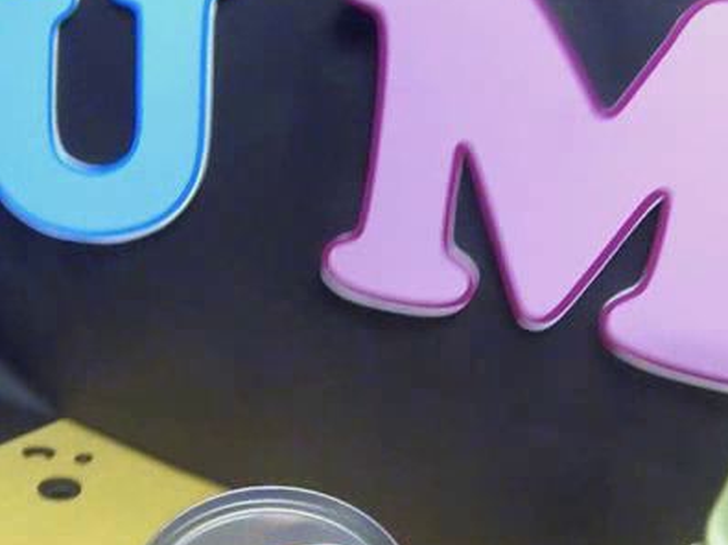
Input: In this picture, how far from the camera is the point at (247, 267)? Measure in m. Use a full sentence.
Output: The point at (247, 267) is at a depth of 0.479 m.
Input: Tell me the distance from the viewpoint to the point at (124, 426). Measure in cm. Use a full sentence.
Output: The point at (124, 426) sits 63.5 cm from the camera.
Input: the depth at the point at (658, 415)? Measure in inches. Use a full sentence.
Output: Seen from the camera, the point at (658, 415) lies at a depth of 15.4 in.
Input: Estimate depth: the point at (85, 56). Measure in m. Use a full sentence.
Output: The point at (85, 56) lies at roughly 0.452 m from the camera.
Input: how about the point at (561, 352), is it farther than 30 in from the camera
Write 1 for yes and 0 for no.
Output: 0
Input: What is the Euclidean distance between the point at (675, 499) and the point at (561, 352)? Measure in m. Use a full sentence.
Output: The point at (675, 499) and the point at (561, 352) sit about 0.178 m from each other.
